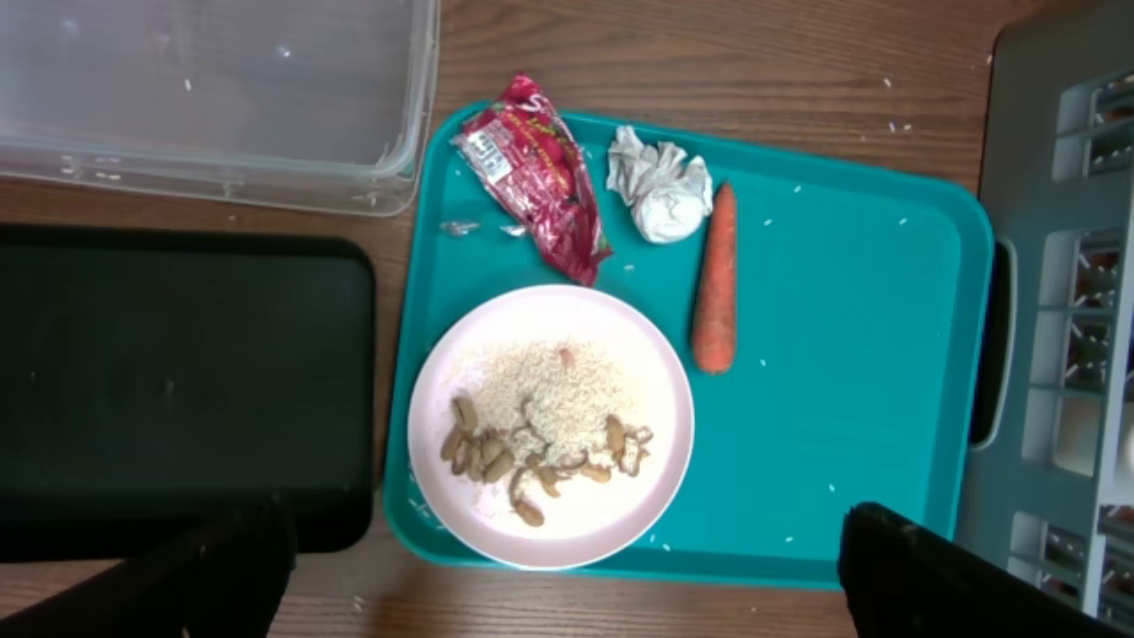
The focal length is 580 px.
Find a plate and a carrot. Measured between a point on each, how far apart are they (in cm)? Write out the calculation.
Plate: pixel (599, 514), depth ≈ 39.1 cm
Carrot: pixel (714, 318), depth ≈ 38.2 cm
Gap across the image ≈ 15.4 cm
Depth gap = 39.1 − 38.2 = 0.9 cm
Total distance = √(gap across the image² + depth gap²) = √(15.4² + 0.9²) = 15.4 cm
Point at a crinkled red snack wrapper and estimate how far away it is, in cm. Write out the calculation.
Position in the image: (518, 144)
Opposite edges: (489, 106), (602, 257)
Size in the image = √((602 − 489)² + (257 − 106)²) = 189 px
Actual size ≈ 11.9 cm
Distance from the camera = focal length × actual size ÷ size in the image = 580 × 11.9 ÷ 189 = 36.5 cm
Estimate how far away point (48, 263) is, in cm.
34.5
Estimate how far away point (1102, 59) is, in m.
0.360
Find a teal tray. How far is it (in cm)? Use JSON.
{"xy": [833, 417], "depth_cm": 42.2}
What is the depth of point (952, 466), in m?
0.424
